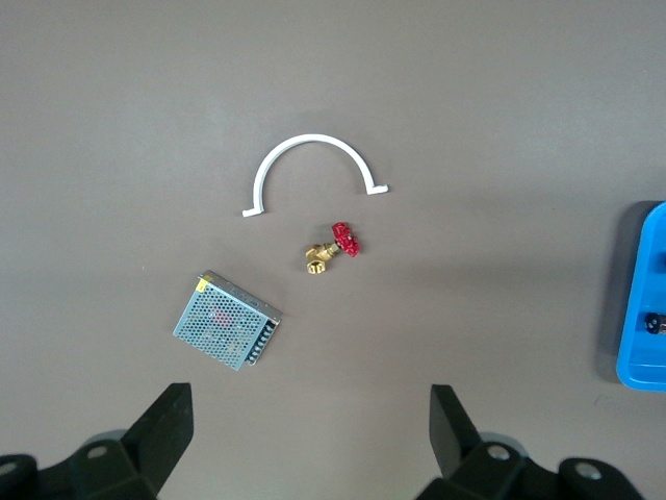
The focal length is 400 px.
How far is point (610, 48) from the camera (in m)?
0.50
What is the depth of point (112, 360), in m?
0.64
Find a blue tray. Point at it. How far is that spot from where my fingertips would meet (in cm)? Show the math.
Where the fingertips would meet: at (311, 406), depth ≈ 16.4 cm
Blue tray: at (641, 358), depth ≈ 57.6 cm
Ahead = object depth − fingertip depth = 57.6 − 16.4 = 41.2 cm
Right of the fingertips ≈ 45.0 cm
Down from the fingertips ≈ 8.8 cm
Straight-line distance = √(ahead² + right² + down²) = √(41.2² + 45.0² + 8.8²) = 61.6 cm
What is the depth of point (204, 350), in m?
0.59
